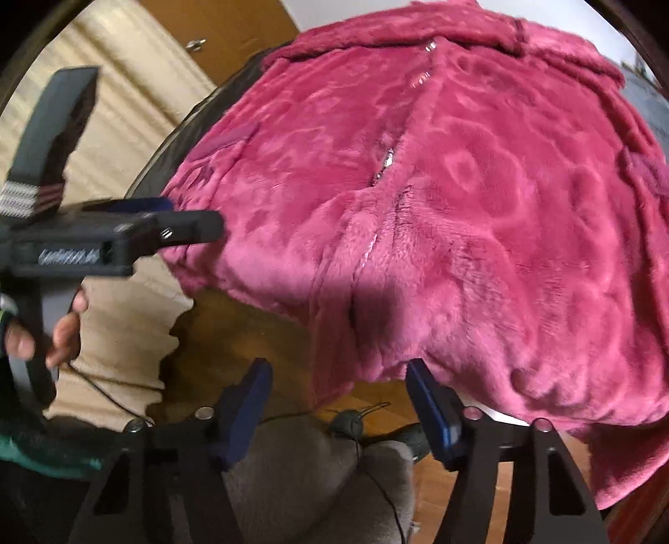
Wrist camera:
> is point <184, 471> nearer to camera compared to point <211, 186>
yes
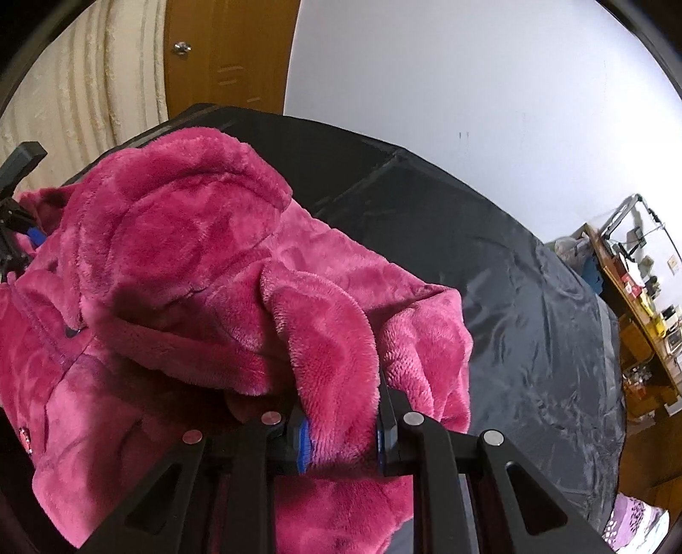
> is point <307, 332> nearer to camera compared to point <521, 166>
yes
